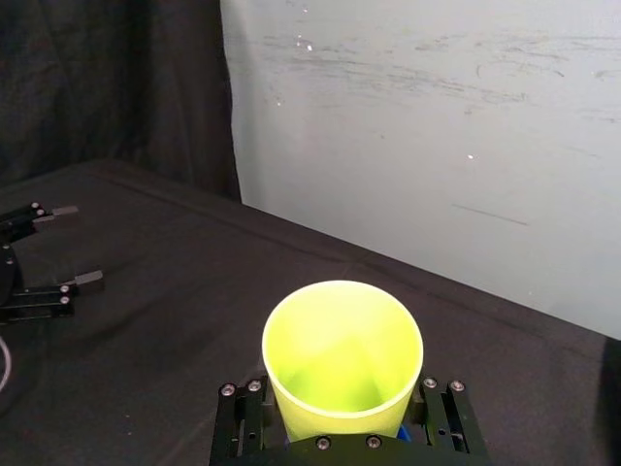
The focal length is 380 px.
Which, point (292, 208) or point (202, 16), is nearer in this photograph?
point (202, 16)

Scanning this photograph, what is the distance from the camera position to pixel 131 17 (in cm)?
66.4

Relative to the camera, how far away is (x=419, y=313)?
0.379 metres

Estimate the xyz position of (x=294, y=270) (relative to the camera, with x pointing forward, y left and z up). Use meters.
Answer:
(0.441, 0.023, -0.036)

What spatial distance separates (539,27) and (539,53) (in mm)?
31

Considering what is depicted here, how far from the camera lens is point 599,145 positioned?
0.496 meters

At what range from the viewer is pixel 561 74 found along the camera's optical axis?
48.7 centimetres

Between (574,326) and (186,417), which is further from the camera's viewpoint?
(574,326)

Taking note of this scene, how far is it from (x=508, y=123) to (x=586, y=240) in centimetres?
20.6

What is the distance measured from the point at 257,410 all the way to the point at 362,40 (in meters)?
0.628

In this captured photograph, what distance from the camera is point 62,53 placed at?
0.619 m

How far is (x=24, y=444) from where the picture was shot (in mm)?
274

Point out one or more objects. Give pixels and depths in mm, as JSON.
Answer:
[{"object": "yellow-green cup", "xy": [343, 353], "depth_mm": 181}]

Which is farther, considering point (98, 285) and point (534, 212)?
point (534, 212)

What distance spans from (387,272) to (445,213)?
0.298m

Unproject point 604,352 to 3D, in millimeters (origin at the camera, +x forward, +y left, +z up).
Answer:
(333, -256, -100)

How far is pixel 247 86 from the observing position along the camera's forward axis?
0.821 meters

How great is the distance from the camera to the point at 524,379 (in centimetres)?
31.4
